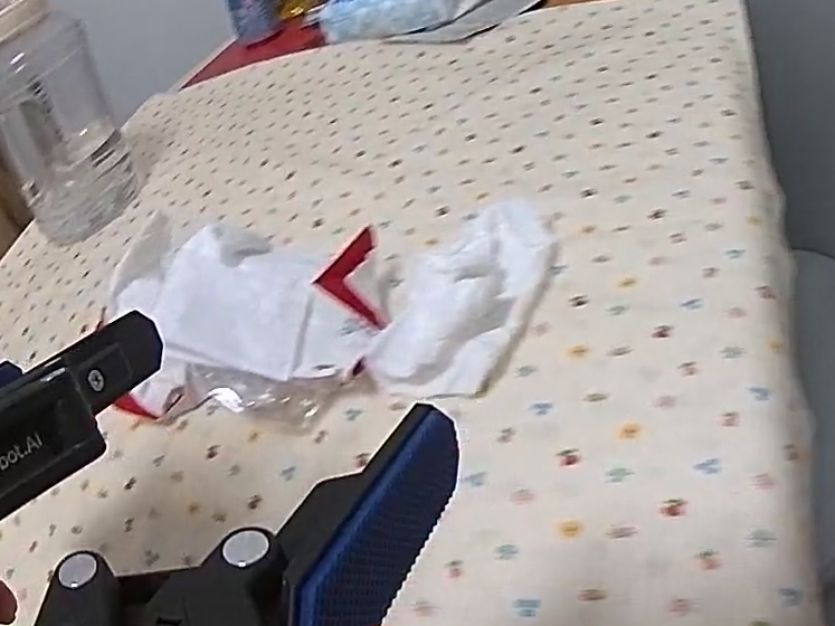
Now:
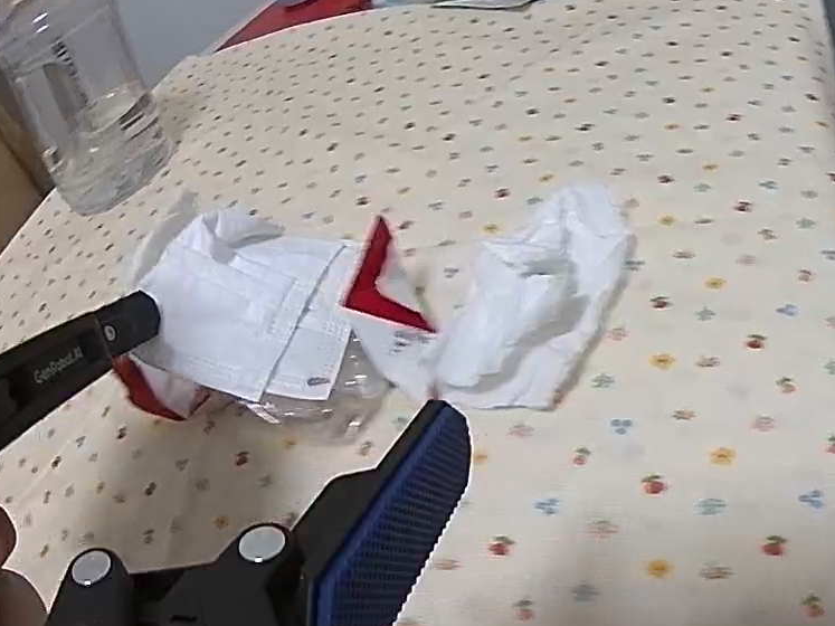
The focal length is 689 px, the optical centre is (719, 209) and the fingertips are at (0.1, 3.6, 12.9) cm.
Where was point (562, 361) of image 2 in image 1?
[490, 354]
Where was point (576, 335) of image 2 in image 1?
[502, 331]
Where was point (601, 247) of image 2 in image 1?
[527, 254]
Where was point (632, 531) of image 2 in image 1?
[549, 498]
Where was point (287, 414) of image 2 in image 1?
[251, 405]
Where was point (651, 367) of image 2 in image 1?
[568, 357]
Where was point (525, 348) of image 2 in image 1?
[457, 342]
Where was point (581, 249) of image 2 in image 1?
[510, 257]
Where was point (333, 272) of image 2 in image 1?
[298, 283]
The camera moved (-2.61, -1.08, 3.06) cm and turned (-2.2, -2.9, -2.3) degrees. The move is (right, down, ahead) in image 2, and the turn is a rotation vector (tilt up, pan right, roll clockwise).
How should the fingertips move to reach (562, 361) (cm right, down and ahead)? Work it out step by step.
Match in image 1: (490, 354)
Lens distortion: too large to triangulate
Depth ≈ 25.4 cm
Right of the camera ≈ -6.0 cm
Down from the camera ≈ 5.8 cm
Offset = (right, down, depth) - fingertips = (-6.0, 5.8, 25.4) - (0.1, 3.6, 12.9) = (-6.1, 2.2, 12.5) cm
Would closing now pinch that exact spot? no
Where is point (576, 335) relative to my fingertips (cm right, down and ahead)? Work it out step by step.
Match in image 1: (502, 331)
Lens distortion: too large to triangulate
Depth ≈ 26.7 cm
Right of the camera ≈ -5.7 cm
Down from the camera ≈ 5.0 cm
Offset = (right, down, depth) - fingertips = (-5.7, 5.0, 26.7) - (0.1, 3.6, 12.9) = (-5.8, 1.4, 13.8) cm
Would closing now pinch that exact spot? no
